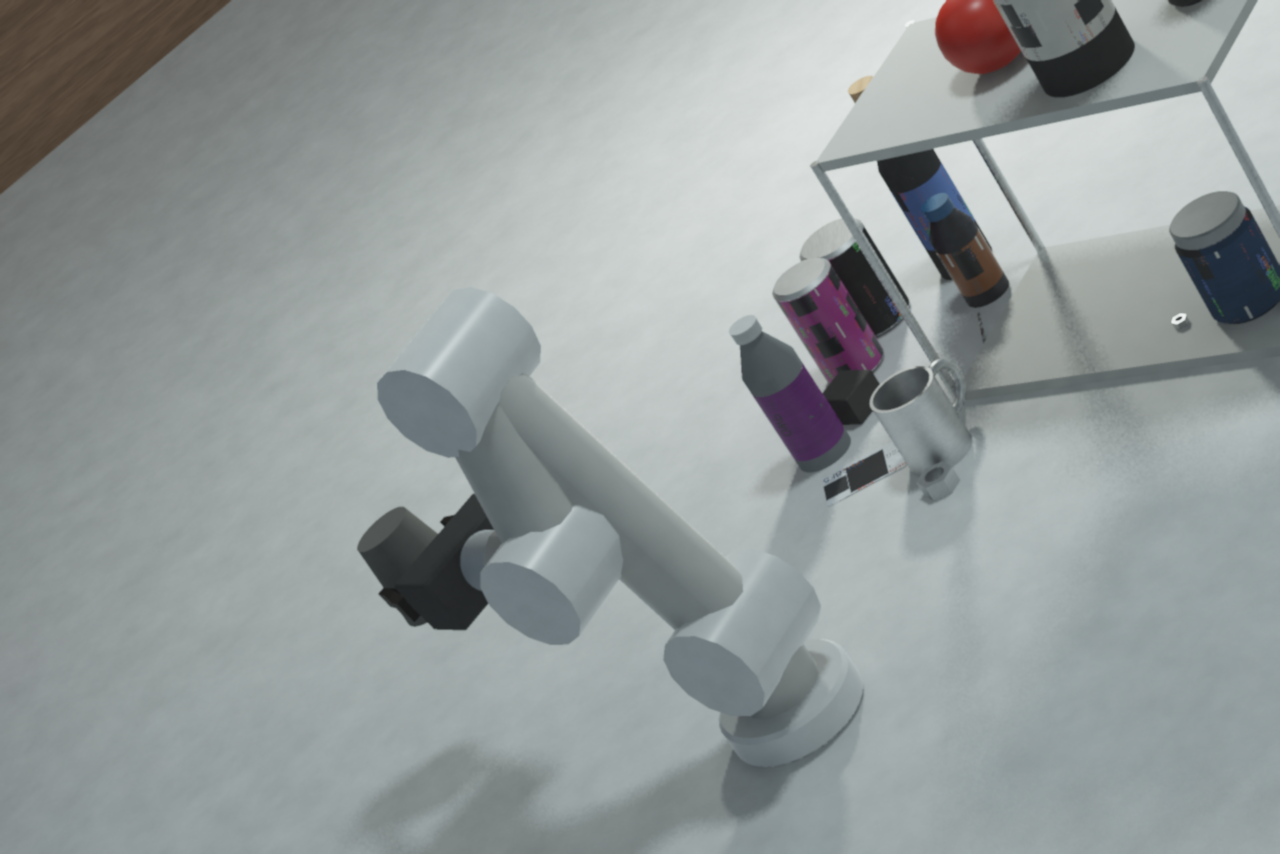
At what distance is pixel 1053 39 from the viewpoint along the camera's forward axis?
2504mm

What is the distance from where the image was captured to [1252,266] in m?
2.620

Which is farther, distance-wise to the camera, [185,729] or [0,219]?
[0,219]

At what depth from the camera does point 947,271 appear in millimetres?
3029

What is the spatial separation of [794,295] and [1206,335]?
0.441 m

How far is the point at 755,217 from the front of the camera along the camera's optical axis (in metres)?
3.407

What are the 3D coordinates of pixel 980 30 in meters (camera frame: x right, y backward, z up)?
(0.301, -2.606, 0.351)

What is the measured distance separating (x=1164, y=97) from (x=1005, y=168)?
0.706 m

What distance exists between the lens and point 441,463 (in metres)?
3.341

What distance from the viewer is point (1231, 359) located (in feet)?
8.635

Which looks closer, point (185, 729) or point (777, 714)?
point (777, 714)

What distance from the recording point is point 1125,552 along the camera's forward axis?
249.4 cm

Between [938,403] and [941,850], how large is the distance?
0.548 meters

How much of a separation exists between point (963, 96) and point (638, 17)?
1.529 metres

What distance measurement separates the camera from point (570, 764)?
2.700 metres

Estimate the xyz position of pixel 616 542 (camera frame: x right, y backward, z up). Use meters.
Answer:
(-0.020, -2.456, -0.096)

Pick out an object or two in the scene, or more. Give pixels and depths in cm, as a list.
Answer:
- jar (1227, 257): 261.1 cm
- nut (938, 481): 270.9 cm

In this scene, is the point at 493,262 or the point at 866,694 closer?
the point at 866,694
